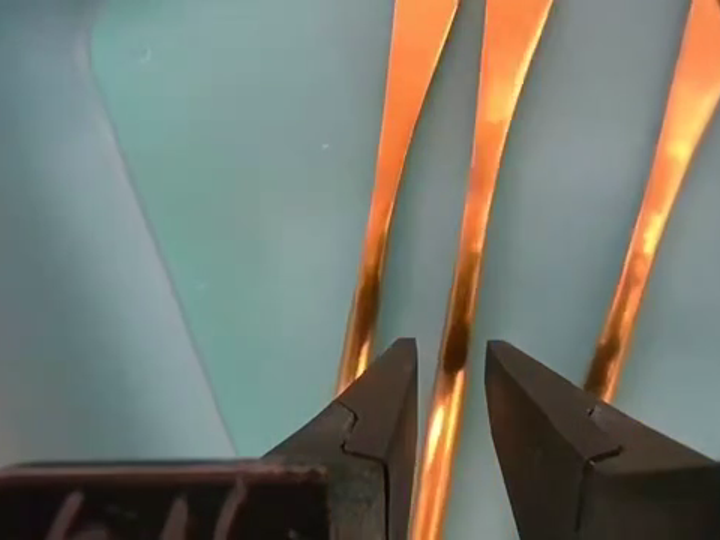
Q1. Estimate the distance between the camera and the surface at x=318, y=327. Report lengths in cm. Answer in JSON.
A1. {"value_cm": 13}

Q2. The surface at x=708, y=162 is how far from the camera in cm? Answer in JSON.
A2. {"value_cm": 9}

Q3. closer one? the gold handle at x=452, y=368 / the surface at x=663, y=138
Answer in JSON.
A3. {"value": "surface at x=663, y=138"}

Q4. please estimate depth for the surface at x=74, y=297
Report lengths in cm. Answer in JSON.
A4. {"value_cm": 15}

